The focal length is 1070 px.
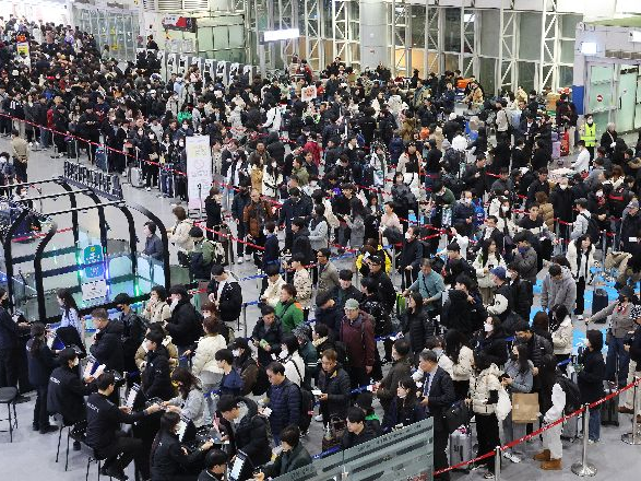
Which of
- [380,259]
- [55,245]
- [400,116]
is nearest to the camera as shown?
[380,259]

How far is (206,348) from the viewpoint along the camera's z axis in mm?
12132

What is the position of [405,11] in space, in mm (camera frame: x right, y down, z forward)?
(2909, -7813, 36547)

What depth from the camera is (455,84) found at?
3304 cm

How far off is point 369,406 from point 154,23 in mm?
34681

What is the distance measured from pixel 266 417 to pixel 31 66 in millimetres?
33769

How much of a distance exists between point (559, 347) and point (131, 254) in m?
6.49

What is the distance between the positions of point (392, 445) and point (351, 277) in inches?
153

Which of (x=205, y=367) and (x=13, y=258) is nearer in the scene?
(x=205, y=367)

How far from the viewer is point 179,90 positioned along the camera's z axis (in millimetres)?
33056

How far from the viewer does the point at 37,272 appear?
14.6 m

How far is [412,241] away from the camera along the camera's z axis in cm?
1585

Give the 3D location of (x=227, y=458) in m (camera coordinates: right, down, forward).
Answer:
(-0.86, 2.02, 9.91)

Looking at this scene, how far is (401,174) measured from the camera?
19.2m

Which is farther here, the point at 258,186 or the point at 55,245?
the point at 258,186

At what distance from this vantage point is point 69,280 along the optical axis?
1540 centimetres

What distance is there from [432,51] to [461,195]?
17.4m

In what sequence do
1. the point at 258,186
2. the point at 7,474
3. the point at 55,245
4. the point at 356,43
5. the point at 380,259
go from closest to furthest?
the point at 7,474, the point at 380,259, the point at 55,245, the point at 258,186, the point at 356,43

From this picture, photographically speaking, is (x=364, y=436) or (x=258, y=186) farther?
(x=258, y=186)

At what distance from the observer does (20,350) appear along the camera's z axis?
13.5 meters

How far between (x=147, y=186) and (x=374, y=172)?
6175 millimetres

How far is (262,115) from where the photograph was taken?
2790cm

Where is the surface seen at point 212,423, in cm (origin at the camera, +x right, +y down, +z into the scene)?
(-113, 190, 1115)
